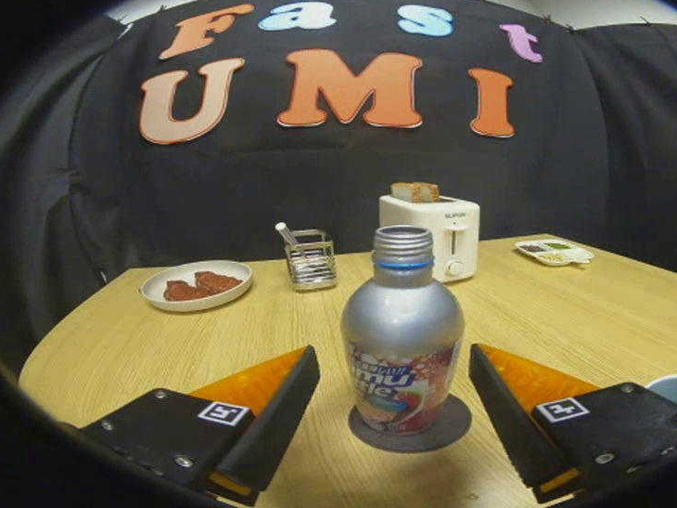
How far does the silver bottle located at (402, 327) sit from the round dark coaster located at (453, 429), in m? -> 0.120 meters
Could you work out the distance between the small divided dish located at (555, 252) and the wooden table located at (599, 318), in m? -> 0.282 meters
Ignore everything else; how wide is the silver bottle, in m? -> 0.064 meters
